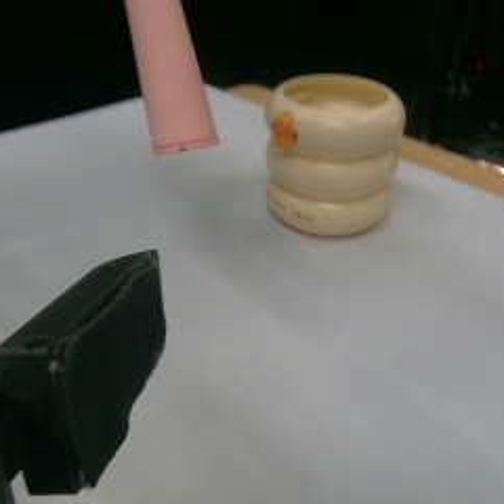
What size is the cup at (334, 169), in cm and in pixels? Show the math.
Actual span ≈ 12.9 cm
Endpoints: (334, 74), (334, 236)
Span in the image = 236 - 74 = 162 px
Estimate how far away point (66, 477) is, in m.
0.066
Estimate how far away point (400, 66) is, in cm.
152.1
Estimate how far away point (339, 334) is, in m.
0.274
